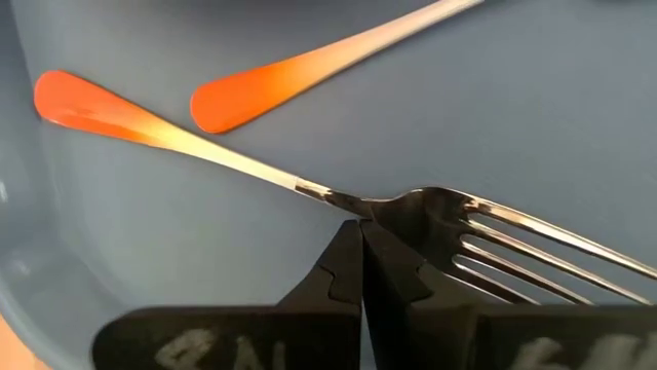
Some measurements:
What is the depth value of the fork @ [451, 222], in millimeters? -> 122 mm
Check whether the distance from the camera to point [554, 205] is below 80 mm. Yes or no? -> no
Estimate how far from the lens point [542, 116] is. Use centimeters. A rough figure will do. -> 11 cm
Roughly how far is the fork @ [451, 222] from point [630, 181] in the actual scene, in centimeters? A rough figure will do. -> 6 cm
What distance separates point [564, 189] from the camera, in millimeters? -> 112 mm
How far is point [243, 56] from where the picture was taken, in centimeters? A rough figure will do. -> 13 cm
